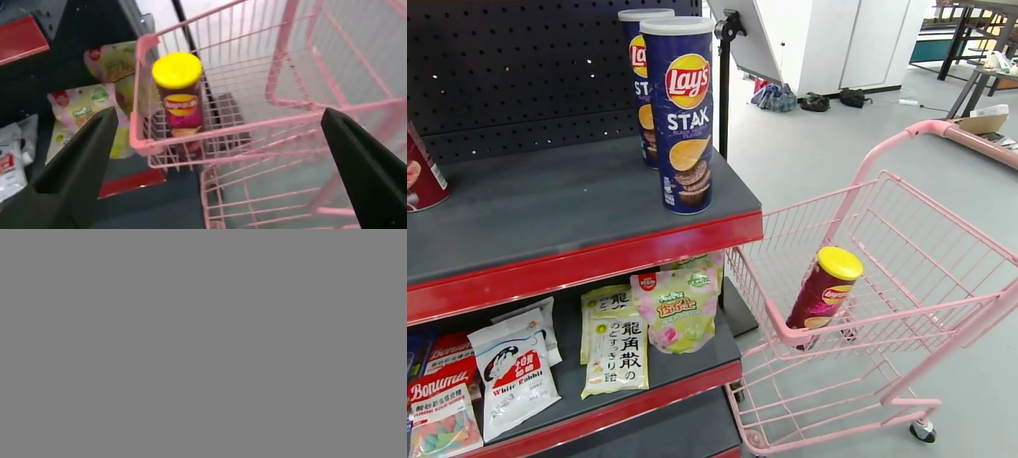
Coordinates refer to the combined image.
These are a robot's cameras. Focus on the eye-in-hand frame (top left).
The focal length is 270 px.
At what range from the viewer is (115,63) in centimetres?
66.6

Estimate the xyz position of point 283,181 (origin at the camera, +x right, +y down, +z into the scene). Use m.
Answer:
(0.327, 0.274, 1.084)

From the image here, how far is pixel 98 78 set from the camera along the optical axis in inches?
27.52

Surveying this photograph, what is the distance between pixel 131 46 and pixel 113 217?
67.0 cm

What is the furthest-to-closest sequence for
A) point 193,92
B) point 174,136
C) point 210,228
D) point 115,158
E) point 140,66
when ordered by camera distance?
point 210,228 > point 115,158 > point 140,66 > point 174,136 > point 193,92

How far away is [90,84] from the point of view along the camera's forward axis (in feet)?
2.521

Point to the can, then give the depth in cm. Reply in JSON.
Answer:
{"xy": [178, 101], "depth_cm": 38.4}

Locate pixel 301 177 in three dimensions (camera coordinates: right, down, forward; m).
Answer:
(0.400, 0.257, 1.087)

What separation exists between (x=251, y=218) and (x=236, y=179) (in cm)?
16.0

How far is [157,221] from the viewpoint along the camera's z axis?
942 mm

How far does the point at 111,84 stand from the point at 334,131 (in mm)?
517

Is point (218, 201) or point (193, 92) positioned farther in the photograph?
point (218, 201)

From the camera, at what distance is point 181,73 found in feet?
1.196

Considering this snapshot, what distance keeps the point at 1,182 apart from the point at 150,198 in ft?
1.568

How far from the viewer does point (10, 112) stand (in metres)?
0.799

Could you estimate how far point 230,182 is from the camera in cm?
106.5

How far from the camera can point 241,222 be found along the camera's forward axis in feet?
3.179

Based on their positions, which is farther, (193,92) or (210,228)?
(210,228)
